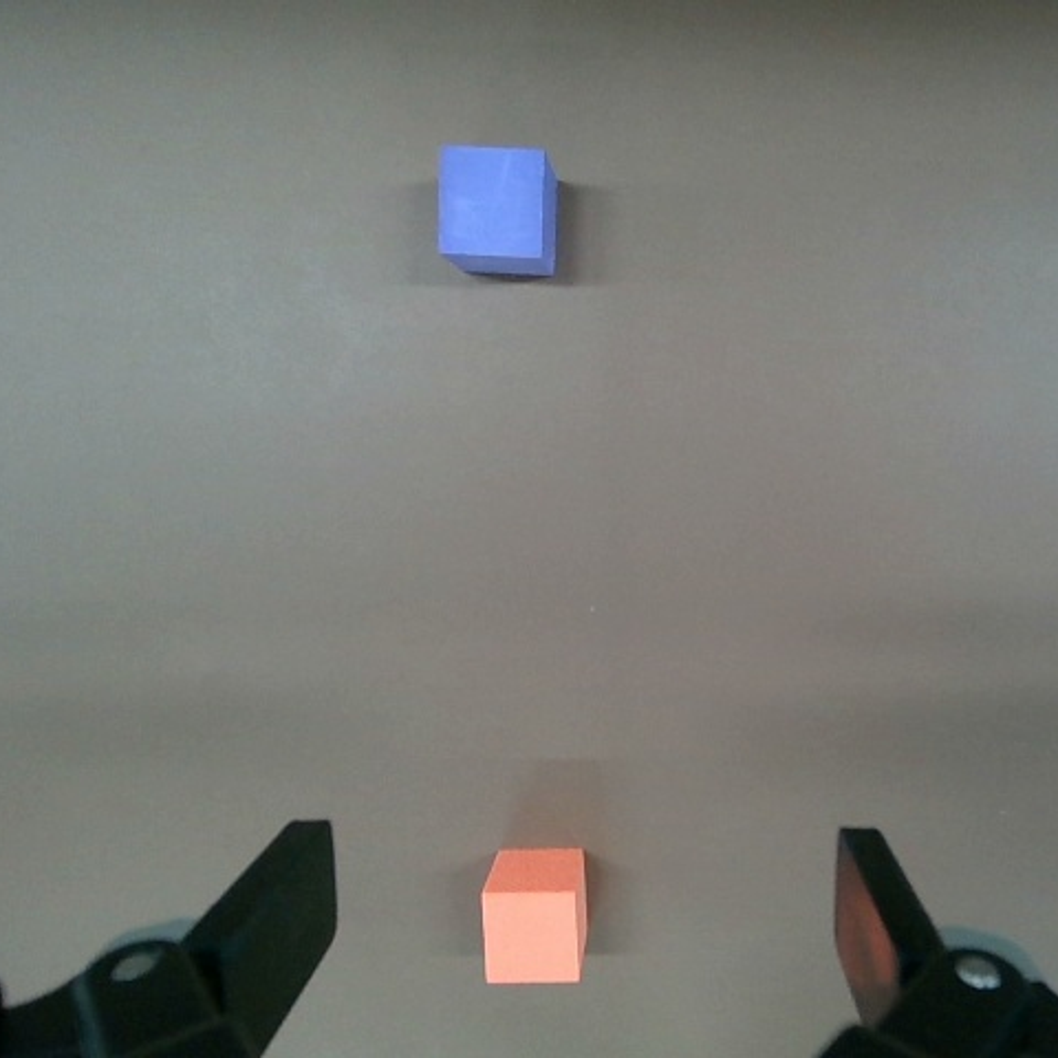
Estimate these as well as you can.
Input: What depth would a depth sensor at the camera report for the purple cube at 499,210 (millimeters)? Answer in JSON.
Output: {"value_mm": 476}
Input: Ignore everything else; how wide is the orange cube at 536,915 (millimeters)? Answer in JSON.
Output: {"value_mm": 67}
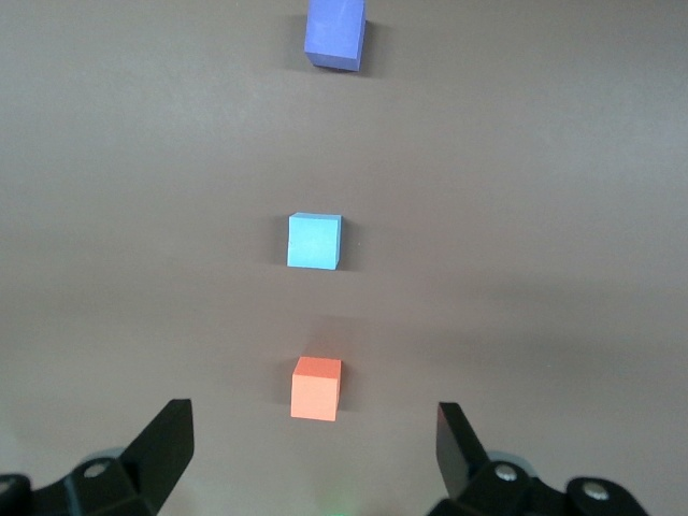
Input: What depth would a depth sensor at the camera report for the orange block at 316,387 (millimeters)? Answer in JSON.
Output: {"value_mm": 547}
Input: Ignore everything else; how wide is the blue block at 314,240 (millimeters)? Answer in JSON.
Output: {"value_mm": 61}
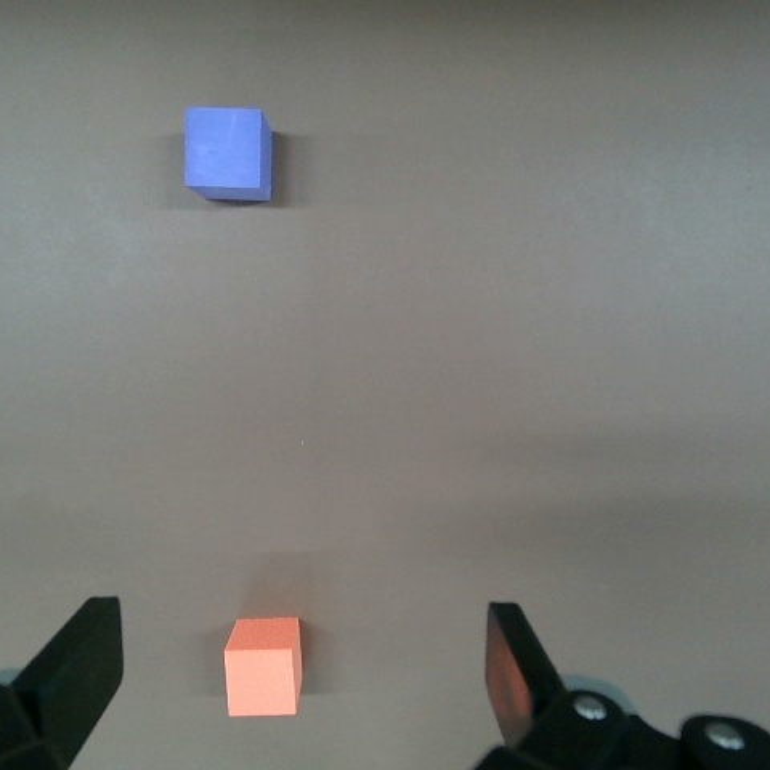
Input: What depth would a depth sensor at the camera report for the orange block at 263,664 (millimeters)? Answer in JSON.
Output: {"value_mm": 540}
